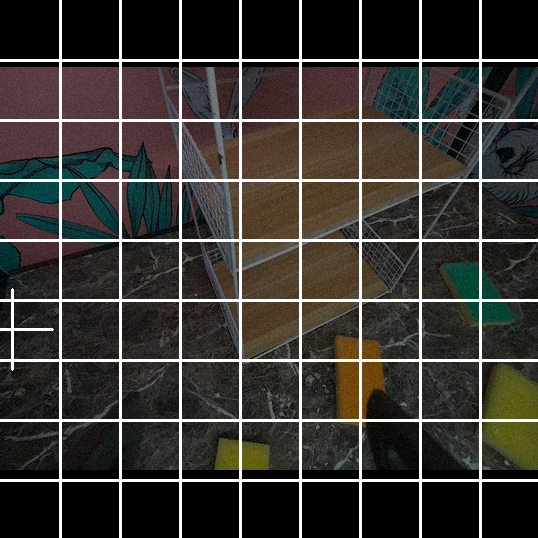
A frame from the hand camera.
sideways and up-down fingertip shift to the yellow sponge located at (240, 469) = 0.013m left, then 0.292m down.
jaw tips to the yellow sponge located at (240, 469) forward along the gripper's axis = 0.124m.
